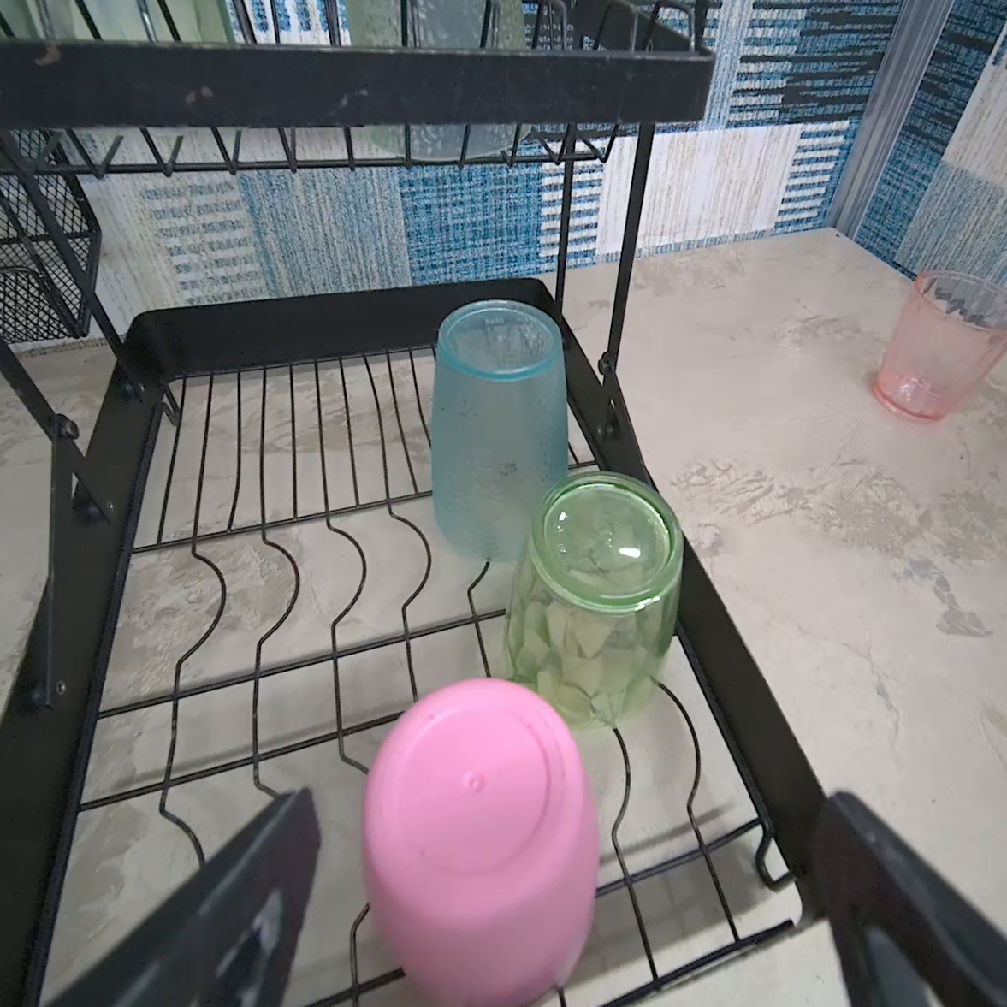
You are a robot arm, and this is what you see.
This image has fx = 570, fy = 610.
Reading the image from its top edge downward, does the ribbed green cup at (596, 606) come after the inverted opaque pink cup at (477, 854)?
no
For a time-of-flight sensor at the lens, would the ribbed green cup at (596, 606) or the inverted opaque pink cup at (477, 854) return its echo later? Answer the inverted opaque pink cup at (477, 854) or the ribbed green cup at (596, 606).
the ribbed green cup
